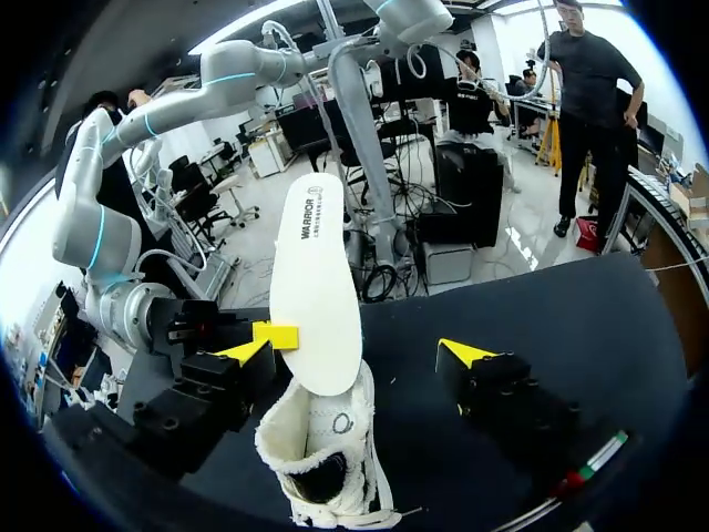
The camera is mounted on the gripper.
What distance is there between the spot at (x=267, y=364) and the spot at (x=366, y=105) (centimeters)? 92.9
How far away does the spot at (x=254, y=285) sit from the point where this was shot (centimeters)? 163.3
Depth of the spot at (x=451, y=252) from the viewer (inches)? 39.5
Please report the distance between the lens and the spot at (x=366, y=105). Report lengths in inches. 30.1
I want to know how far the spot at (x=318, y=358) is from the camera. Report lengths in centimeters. 19.1
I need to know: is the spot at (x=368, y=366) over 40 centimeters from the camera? No.
